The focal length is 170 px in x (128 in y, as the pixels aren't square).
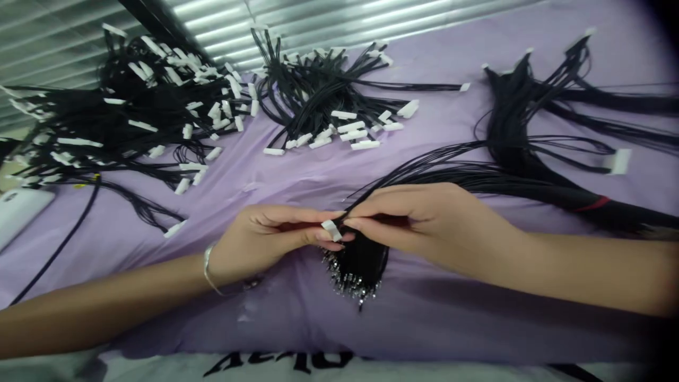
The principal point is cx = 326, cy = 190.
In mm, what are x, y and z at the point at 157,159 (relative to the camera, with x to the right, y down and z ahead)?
(-288, -70, 285)

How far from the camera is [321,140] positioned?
23.0 cm

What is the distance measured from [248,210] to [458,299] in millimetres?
199

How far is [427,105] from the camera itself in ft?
0.778

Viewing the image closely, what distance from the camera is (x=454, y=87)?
0.795 feet

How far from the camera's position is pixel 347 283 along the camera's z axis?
0.153 m

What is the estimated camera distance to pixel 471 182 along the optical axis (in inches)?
6.58

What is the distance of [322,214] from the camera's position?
5.30 inches

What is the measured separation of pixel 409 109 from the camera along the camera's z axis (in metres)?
0.226

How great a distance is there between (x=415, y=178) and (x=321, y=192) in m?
0.108

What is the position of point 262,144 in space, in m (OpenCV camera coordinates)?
(-0.099, -0.095, 0.259)

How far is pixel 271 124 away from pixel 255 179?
14.3 cm

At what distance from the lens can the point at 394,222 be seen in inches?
4.77

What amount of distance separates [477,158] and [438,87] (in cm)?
16.4

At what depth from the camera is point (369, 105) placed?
0.245 m

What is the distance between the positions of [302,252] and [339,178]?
0.387 feet

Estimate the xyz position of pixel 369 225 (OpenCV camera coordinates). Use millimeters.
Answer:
(32, 35, 123)
